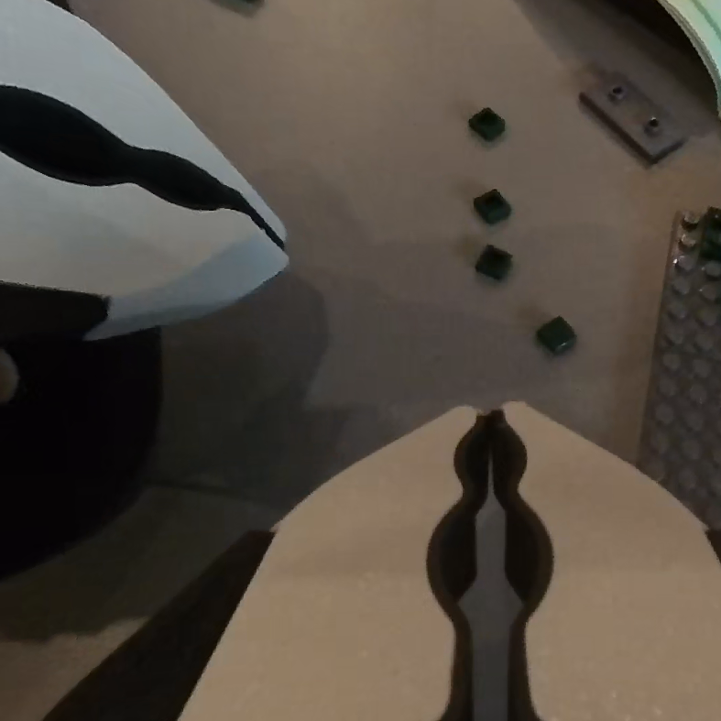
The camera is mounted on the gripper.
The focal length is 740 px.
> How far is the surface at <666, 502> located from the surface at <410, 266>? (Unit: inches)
roughly 5.0 inches
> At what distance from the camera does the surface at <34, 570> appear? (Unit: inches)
7.0 inches, roughly.
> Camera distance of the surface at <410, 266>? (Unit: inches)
It's roughly 8.3 inches from the lens.
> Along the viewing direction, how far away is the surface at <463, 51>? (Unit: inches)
9.8 inches or so.
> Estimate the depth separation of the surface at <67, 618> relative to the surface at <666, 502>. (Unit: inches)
It's 3.1 inches deeper.
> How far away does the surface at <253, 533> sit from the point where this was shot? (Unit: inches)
The camera is 3.8 inches from the surface at <253, 533>.
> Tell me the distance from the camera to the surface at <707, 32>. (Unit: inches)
I'd say 8.7 inches.
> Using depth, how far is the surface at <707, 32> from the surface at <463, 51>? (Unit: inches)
Approximately 3.0 inches.
